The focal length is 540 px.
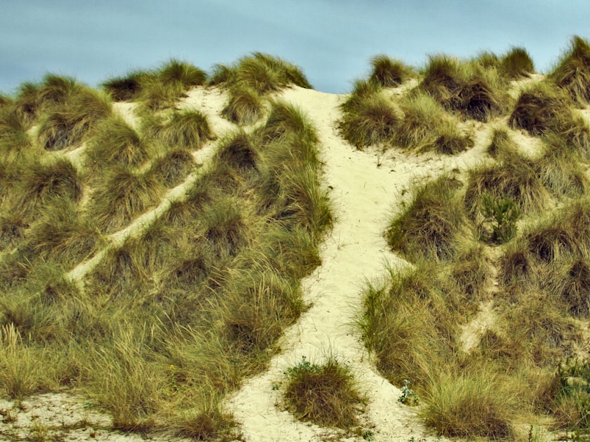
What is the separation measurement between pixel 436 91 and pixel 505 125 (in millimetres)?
1612

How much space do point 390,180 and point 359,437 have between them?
570 centimetres

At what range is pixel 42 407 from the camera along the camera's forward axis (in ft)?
17.9

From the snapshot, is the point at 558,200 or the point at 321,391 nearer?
the point at 321,391

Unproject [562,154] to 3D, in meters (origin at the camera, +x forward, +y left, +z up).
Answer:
(9.49, -4.66, 1.16)

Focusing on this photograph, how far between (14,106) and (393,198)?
978 centimetres

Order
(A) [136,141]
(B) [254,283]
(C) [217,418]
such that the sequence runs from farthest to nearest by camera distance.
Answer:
(A) [136,141] > (B) [254,283] > (C) [217,418]

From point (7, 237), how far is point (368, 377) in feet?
24.5

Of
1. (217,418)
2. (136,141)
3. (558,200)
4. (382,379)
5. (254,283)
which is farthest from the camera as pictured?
(136,141)

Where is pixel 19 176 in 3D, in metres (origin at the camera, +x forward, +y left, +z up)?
(11.04, 5.74, 0.93)

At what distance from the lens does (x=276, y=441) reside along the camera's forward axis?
201 inches

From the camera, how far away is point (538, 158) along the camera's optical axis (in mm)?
9519

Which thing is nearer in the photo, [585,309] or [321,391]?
[321,391]

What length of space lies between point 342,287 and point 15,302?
4775 mm

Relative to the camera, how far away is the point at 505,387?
5.75 meters

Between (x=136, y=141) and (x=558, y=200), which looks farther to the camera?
(x=136, y=141)

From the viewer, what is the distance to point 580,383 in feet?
19.2

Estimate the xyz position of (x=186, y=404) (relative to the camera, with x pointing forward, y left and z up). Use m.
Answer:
(5.59, 1.14, -1.92)

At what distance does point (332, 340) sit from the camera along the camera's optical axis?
695 cm

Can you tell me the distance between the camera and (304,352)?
6751mm

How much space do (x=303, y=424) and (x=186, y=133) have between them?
7546 mm

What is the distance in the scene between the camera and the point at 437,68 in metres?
11.8

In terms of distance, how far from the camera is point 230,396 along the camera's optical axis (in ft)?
19.7
